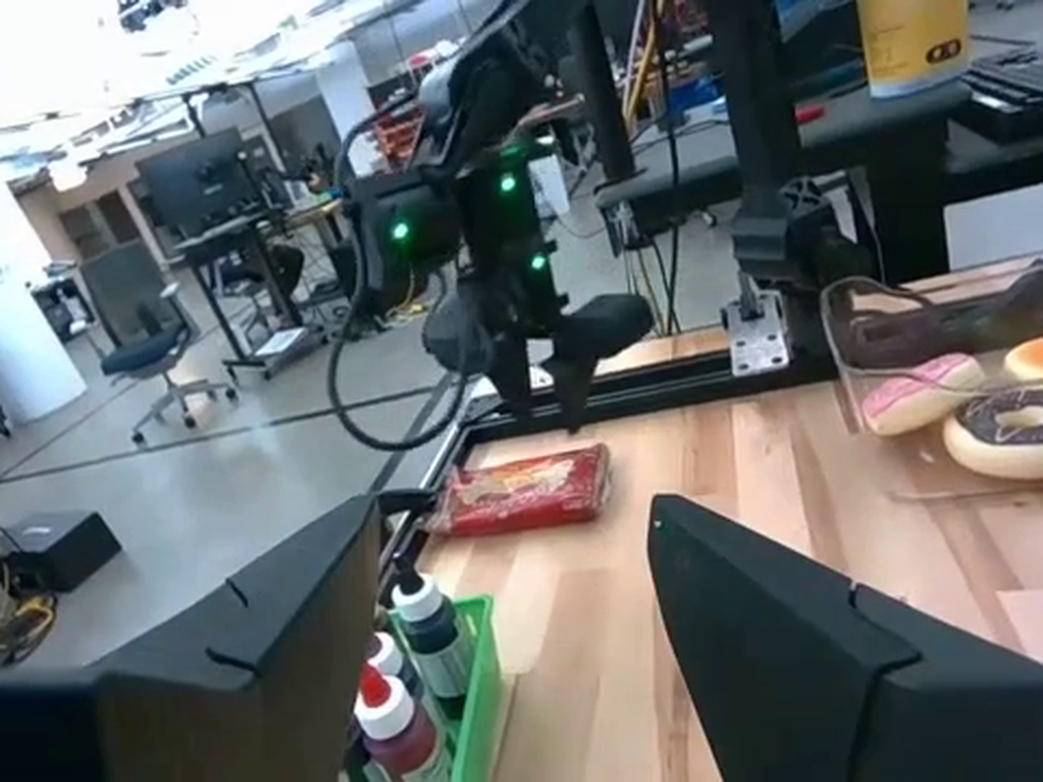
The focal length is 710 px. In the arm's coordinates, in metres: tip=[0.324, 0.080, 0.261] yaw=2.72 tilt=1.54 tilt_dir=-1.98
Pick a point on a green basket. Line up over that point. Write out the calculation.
Green basket: pixel (483, 707)
Spot straight below the gripper: below the picture
Error right in the picture ≈ -0.090 m
Error up in the picture ≈ 0.220 m
Picture right, in the arm's axes = (cos(yaw), sin(yaw)) = (cos(2.72), sin(2.72)) = (-0.912, 0.409)
Picture up, in the arm's axes = (-sin(yaw), cos(yaw)) = (-0.409, -0.912)
Move = error right · picture right + error up · picture up = -0.090 · (-0.912, 0.409) + 0.220 · (-0.409, -0.912) = (-0.008, -0.237) m
Goal = tip + move = (0.324, 0.080) + (-0.008, -0.237) = (0.316, -0.157) m
Distance to move = √((-0.008)² + (-0.237)²) = 0.237 m
Lined up already (within 0.02 m)? 0.237 ≥ 0.02, so no
